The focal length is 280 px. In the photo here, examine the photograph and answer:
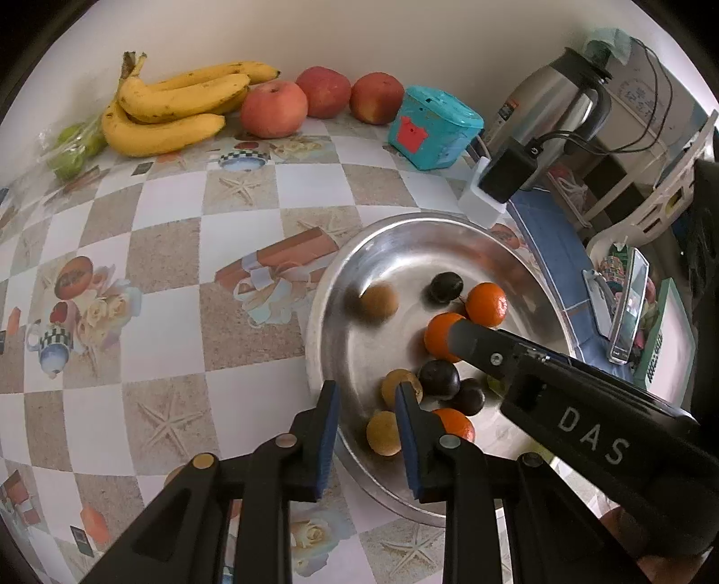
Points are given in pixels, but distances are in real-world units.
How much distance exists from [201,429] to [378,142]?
0.34 metres

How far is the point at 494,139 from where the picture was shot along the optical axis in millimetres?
332

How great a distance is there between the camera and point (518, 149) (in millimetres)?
207

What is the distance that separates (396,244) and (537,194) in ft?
1.22

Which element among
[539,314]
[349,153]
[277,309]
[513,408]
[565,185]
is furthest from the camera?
[565,185]

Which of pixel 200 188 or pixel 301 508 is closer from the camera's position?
pixel 301 508

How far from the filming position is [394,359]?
18.7cm

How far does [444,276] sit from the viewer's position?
0.20 meters

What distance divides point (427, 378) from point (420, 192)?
0.647 feet

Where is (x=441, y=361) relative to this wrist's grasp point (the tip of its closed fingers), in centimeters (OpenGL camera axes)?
(5.1, 0.5, -4.3)

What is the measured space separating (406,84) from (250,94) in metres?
0.27

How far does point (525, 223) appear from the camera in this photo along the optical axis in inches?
12.50

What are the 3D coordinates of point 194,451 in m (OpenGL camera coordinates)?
(-0.101, -0.081, -0.128)

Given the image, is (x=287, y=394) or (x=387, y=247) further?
(x=387, y=247)

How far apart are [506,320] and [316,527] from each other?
8.90 inches

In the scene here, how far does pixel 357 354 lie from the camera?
179 millimetres

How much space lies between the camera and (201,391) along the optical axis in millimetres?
143

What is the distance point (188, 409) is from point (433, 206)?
0.909 ft

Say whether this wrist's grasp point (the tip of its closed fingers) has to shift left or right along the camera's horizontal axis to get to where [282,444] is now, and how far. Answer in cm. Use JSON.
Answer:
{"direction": "left", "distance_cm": 2.3}

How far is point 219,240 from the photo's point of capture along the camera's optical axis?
0.18m

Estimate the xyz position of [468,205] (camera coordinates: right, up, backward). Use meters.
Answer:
(0.115, 0.121, -0.272)

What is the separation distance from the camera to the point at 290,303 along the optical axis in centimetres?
18.1

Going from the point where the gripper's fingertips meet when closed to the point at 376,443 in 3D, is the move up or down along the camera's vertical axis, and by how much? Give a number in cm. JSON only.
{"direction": "down", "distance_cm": 3.8}

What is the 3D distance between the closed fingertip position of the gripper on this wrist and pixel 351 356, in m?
0.05

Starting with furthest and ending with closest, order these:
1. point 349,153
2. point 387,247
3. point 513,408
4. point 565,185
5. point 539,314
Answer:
point 565,185
point 349,153
point 539,314
point 387,247
point 513,408

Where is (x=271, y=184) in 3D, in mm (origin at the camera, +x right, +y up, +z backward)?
(-82, 116, -214)

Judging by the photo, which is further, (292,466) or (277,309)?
(277,309)
